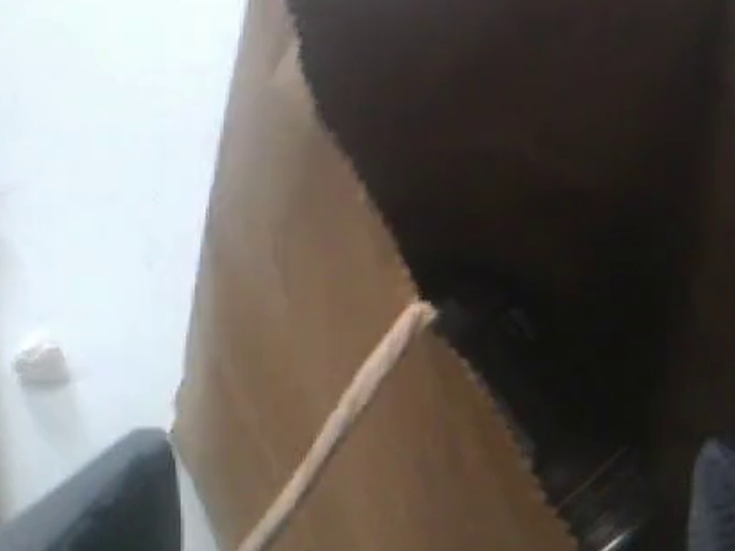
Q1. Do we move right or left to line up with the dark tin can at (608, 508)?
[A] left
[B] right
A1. [B]

